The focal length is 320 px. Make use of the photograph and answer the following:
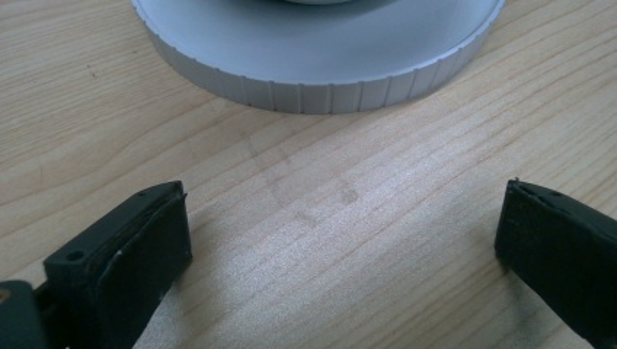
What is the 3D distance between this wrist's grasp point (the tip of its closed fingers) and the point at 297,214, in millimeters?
17

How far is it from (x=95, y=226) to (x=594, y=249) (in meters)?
0.099

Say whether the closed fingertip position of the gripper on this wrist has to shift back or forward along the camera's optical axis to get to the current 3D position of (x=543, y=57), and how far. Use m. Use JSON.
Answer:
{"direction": "forward", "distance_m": 0.020}

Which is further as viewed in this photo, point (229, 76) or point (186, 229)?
point (229, 76)

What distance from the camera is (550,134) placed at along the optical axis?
0.117 m

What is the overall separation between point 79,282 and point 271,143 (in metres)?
0.075

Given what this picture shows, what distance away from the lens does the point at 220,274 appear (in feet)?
0.319

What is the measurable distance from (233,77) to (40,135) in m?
0.079

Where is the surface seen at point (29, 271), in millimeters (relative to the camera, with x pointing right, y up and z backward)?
(-88, -30, -99)

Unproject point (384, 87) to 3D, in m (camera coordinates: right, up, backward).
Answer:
(0.028, 0.032, -0.116)

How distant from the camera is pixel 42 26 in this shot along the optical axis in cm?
14.7

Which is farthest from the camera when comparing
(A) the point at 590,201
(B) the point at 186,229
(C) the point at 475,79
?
(C) the point at 475,79

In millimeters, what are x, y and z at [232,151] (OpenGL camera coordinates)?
(-28, 8, -117)

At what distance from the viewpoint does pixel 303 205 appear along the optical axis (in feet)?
0.349

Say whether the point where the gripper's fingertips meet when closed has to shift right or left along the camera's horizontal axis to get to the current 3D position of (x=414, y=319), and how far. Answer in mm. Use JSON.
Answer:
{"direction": "right", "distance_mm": 21}

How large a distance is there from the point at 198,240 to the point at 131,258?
3.8cm

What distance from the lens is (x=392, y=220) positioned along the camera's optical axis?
4.08 inches

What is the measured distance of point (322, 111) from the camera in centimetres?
12.2

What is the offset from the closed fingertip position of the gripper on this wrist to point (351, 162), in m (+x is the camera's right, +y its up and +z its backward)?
(0.006, 0.012, 0.000)

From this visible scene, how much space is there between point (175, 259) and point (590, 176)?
136 mm

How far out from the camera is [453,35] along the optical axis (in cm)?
12.2

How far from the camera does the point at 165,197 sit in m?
0.077

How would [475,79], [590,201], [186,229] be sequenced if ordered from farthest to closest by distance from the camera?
[475,79]
[590,201]
[186,229]

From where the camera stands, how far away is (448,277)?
0.317 feet

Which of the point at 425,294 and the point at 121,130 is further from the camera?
the point at 121,130

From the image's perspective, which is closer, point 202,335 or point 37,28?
point 202,335

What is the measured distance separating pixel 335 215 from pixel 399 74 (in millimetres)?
56
